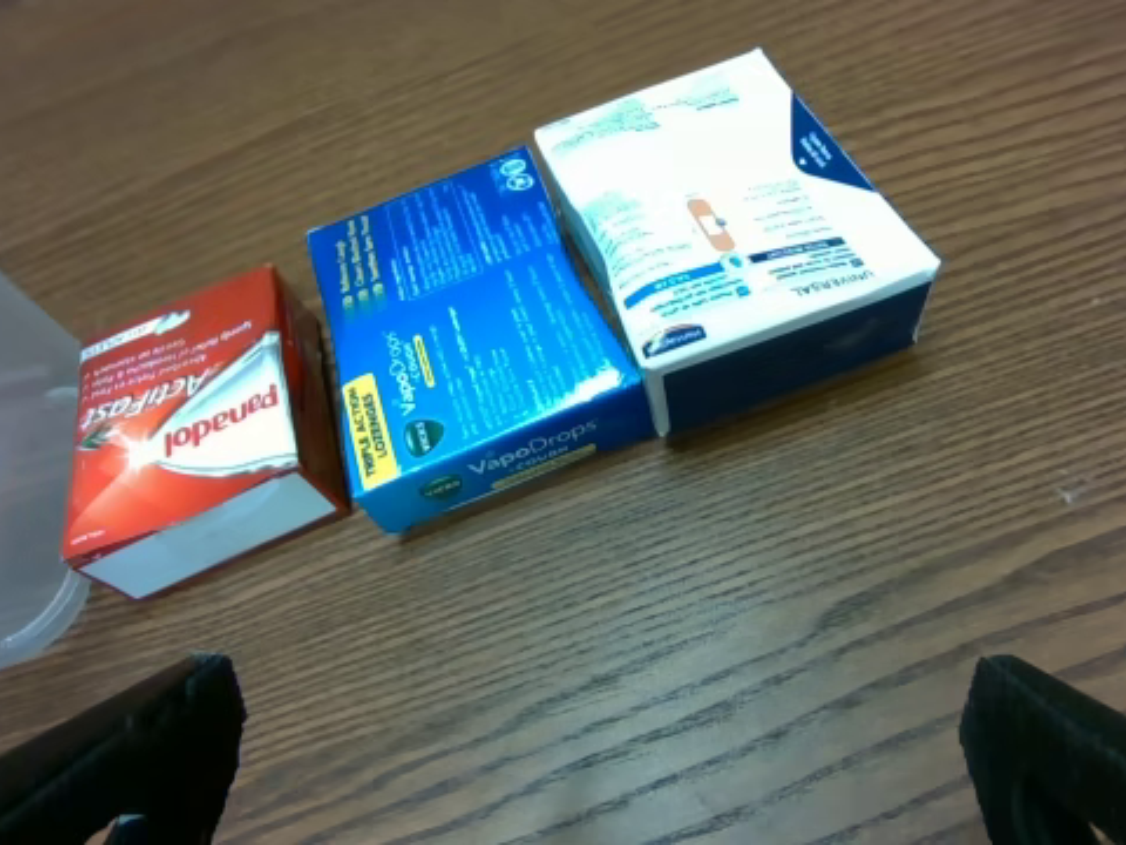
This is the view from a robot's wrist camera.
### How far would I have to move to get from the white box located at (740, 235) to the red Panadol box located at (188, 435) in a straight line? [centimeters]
About 16.7 cm.

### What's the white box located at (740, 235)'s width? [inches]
roughly 3.1 in

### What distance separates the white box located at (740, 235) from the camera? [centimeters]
20.4 cm.

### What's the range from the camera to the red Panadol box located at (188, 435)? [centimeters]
Estimated at 22.1 cm.

